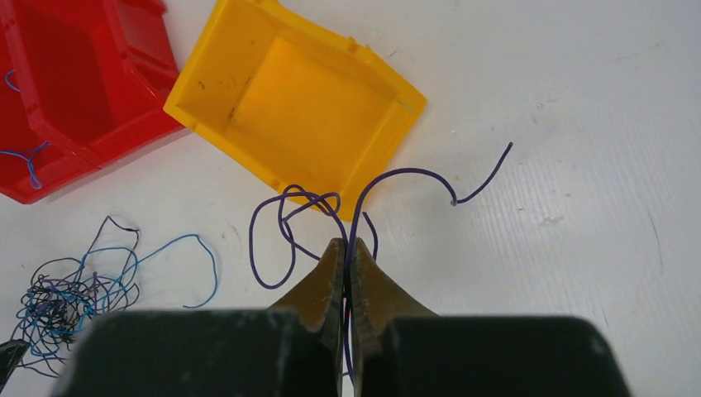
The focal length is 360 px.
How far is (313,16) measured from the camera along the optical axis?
34.2cm

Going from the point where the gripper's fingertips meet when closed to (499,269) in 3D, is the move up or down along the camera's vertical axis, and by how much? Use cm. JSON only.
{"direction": "down", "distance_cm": 4.2}

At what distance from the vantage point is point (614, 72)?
0.271m

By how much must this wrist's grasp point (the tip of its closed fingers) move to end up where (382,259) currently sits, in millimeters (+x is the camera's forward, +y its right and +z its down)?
(175, 34, 38)

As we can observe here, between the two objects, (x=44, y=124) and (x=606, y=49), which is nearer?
(x=606, y=49)

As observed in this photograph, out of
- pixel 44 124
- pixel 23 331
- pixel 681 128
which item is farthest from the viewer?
pixel 23 331

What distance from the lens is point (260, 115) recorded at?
357 mm

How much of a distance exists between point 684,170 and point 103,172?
0.557m

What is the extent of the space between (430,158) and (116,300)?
388 mm

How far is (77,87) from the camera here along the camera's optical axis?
0.380m

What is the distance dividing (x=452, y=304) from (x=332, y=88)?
0.737 ft

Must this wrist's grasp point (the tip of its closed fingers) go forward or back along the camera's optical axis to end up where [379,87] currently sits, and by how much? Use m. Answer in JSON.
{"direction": "forward", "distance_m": 0.148}

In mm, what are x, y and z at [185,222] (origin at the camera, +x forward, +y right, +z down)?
(385, -174, 27)

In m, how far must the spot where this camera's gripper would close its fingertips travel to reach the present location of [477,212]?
0.189

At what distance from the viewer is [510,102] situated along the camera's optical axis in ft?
0.961

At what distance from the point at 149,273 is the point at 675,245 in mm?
491

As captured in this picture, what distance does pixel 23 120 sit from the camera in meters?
0.434

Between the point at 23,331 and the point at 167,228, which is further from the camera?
the point at 23,331

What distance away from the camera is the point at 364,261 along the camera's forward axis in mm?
112

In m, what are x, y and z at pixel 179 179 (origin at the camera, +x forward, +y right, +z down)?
(0.387, -0.181, -0.021)

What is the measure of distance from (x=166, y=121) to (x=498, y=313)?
354 mm

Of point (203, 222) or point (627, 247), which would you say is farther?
point (203, 222)

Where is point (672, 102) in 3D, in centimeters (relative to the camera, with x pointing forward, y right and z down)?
(26.1, 24.4, -7.1)

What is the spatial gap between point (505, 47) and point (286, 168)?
213 mm

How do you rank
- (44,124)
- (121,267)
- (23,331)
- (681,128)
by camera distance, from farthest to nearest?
(23,331) > (121,267) > (44,124) > (681,128)

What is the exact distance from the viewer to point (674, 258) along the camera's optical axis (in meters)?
0.261

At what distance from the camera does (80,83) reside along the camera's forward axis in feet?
1.258
